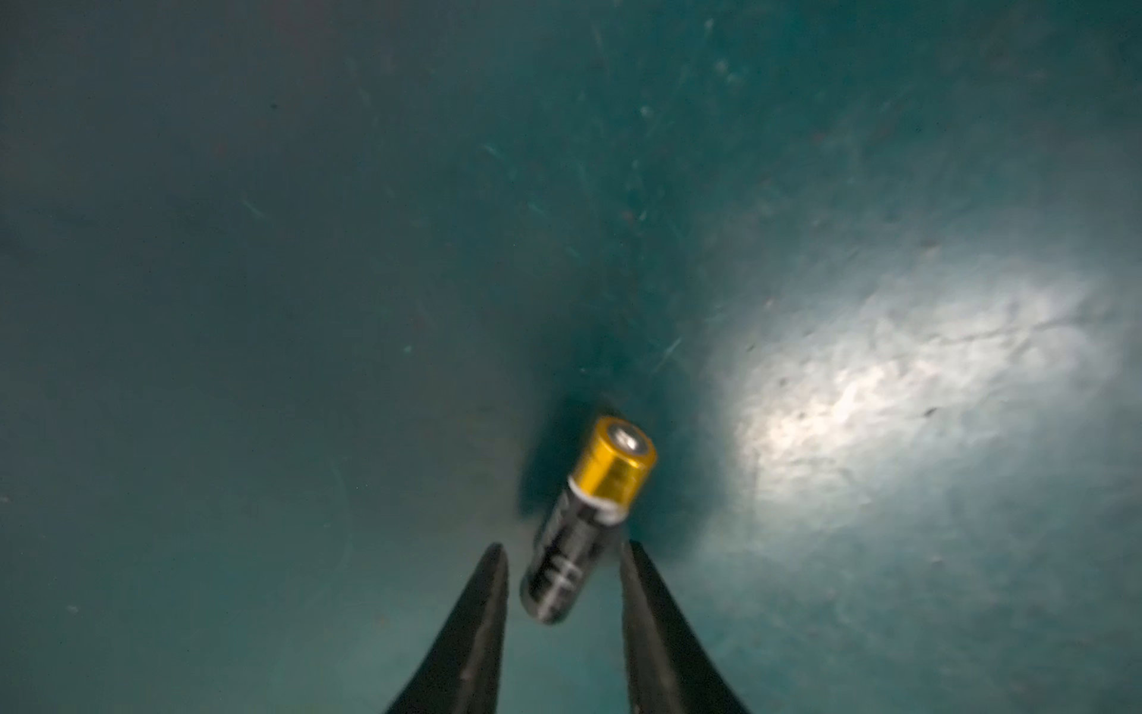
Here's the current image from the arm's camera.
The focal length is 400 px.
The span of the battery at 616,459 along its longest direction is 0.047 meters.
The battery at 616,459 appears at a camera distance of 0.078 meters.
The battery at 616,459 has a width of 0.014 meters.
